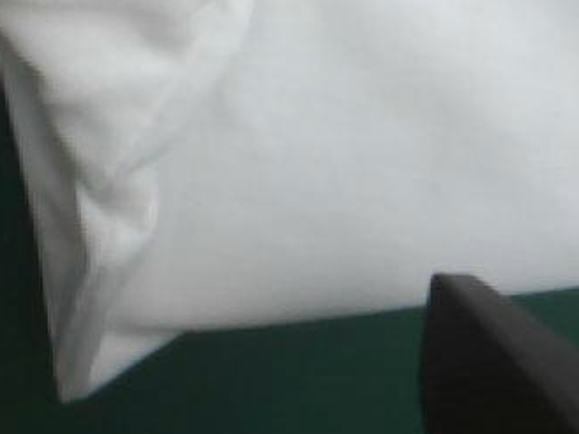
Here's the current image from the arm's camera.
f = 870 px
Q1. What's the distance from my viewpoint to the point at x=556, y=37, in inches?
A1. 5.5

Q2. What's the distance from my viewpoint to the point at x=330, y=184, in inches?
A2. 5.6

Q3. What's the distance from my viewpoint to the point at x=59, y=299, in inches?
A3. 5.4

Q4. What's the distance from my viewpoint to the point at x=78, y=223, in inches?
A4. 5.0

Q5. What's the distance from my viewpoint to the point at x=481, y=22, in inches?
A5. 5.4

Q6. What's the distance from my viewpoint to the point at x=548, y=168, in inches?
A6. 5.9

